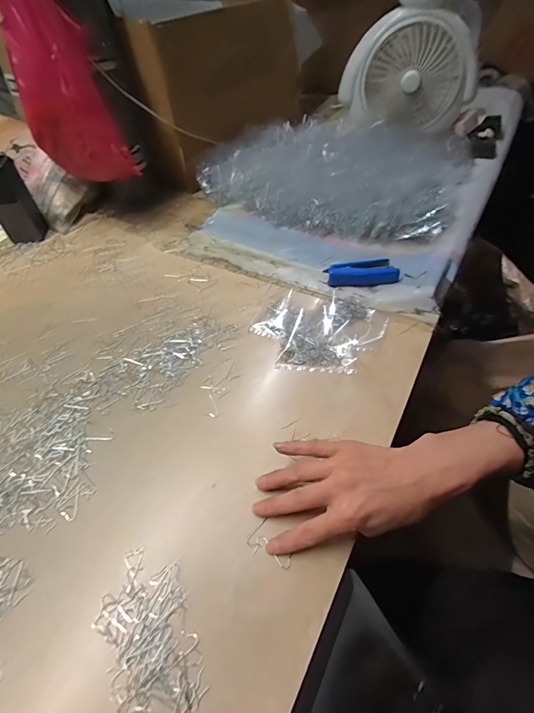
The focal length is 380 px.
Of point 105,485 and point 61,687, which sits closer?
point 61,687

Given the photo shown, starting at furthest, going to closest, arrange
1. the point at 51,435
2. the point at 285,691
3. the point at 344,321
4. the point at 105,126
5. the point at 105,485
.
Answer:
the point at 105,126 → the point at 344,321 → the point at 51,435 → the point at 105,485 → the point at 285,691

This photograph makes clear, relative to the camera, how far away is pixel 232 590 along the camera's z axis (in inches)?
12.50

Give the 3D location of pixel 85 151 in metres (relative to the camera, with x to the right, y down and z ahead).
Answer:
(-0.272, -0.306, 0.568)

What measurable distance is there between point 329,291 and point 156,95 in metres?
0.438

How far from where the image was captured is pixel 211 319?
52.0cm

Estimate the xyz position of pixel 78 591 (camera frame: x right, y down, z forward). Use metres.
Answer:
(-0.159, 0.198, 0.319)

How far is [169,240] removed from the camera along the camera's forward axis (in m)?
0.642

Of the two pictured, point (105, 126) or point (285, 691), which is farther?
point (105, 126)

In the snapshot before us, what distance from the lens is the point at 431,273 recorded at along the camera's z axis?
0.528m

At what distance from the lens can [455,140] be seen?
0.716 meters

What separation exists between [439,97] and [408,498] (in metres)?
0.845

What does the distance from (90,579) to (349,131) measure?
2.676 ft

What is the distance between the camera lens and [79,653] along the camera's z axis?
0.292 m

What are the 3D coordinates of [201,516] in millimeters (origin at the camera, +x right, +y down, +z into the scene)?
(-62, 149, 355)

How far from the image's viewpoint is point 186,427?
415 mm

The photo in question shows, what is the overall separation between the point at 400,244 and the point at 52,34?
1.820 ft

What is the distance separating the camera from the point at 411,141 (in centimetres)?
69.8

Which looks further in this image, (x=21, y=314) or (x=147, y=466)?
(x=21, y=314)

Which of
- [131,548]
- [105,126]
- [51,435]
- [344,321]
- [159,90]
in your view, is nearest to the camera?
[131,548]

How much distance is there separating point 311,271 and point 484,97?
2.661ft

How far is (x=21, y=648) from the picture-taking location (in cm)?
29.8

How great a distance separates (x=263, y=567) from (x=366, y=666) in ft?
0.412
